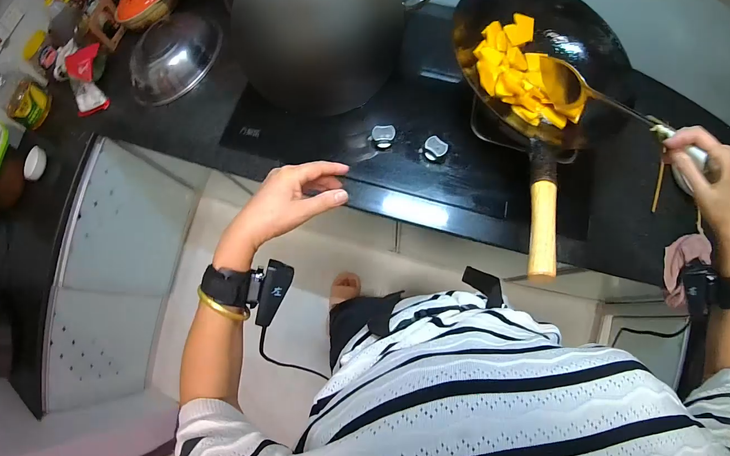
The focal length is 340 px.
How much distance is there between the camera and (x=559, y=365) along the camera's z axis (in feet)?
0.606

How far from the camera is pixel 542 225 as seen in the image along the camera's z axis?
36.7cm

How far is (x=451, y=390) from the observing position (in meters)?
0.174

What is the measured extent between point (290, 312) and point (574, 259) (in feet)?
3.231

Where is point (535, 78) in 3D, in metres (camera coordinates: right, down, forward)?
(0.322, -0.273, 0.537)

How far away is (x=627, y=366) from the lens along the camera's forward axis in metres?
0.167

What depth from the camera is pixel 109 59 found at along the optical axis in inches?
28.98

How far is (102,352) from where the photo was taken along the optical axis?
3.162 ft

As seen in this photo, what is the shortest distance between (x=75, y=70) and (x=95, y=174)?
0.331 m

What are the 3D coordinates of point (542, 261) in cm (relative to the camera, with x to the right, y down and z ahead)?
(19.7, 4.1, 34.4)

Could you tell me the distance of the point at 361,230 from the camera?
1.156 m

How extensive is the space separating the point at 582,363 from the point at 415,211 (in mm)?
1162

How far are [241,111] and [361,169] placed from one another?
0.930ft

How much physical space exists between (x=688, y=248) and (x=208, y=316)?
0.849 metres

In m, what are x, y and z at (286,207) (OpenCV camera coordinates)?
(-0.075, -0.019, 0.318)

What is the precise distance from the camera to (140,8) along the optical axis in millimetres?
676

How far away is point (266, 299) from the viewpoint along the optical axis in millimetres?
342
